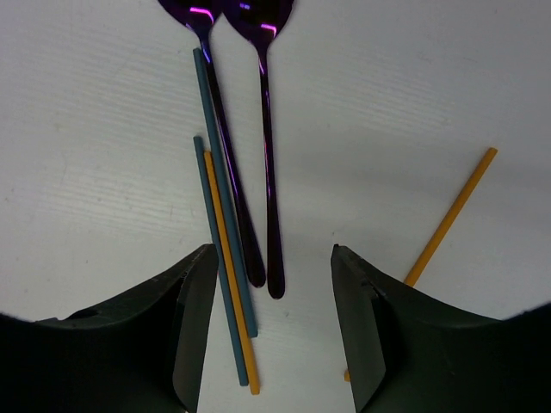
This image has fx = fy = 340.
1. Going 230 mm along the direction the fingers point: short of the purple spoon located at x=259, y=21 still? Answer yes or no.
No.
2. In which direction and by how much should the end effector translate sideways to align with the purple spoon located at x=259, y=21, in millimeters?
Left 7 mm.
